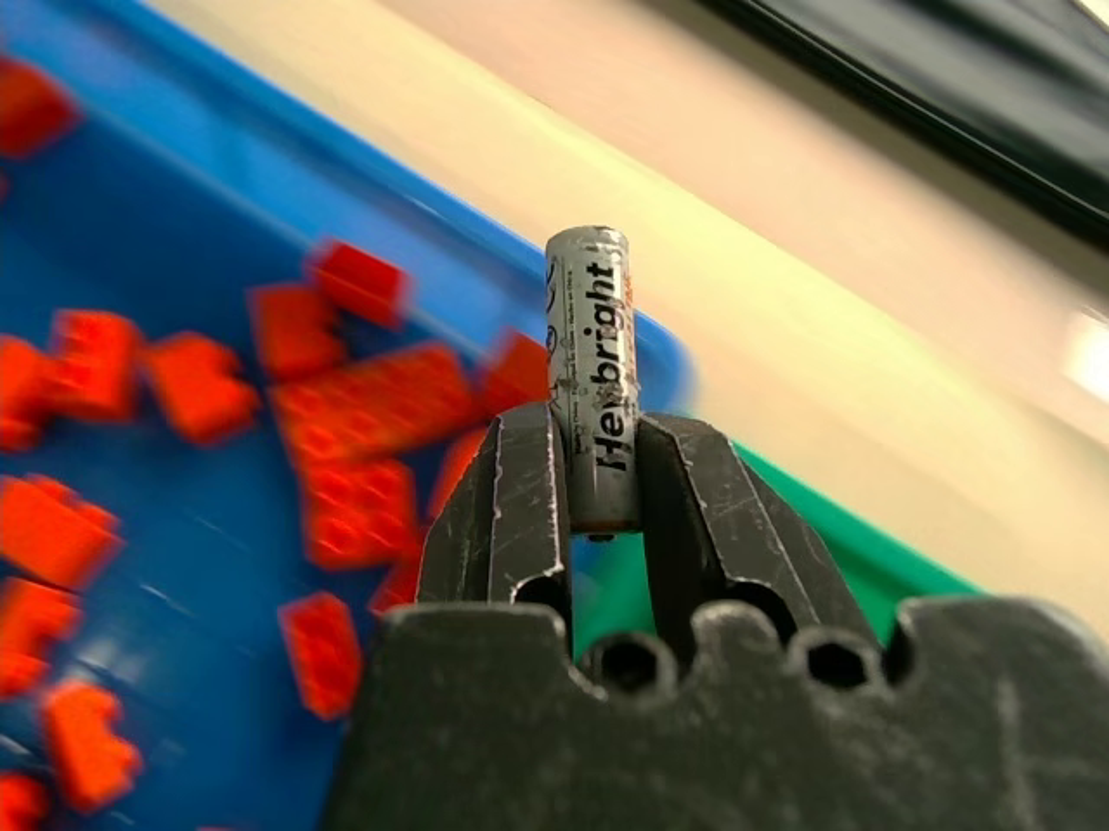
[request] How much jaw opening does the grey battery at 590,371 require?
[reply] 1.4cm
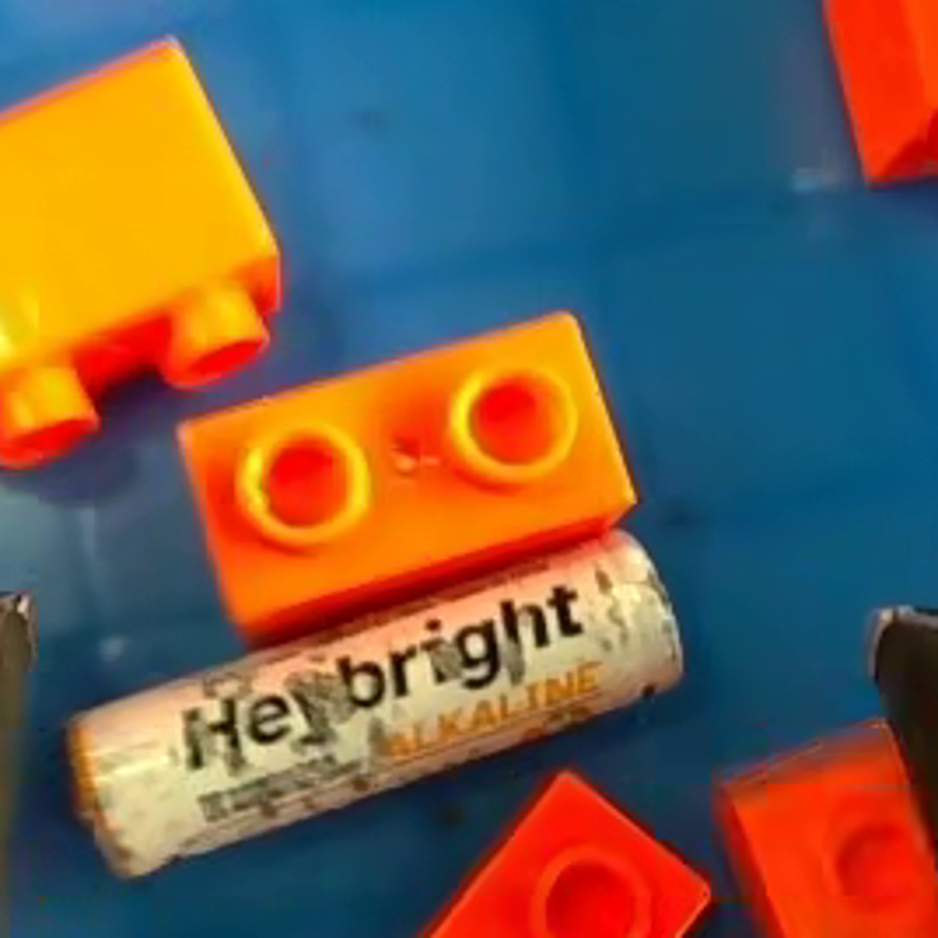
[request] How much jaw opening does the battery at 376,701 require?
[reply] 1.4cm
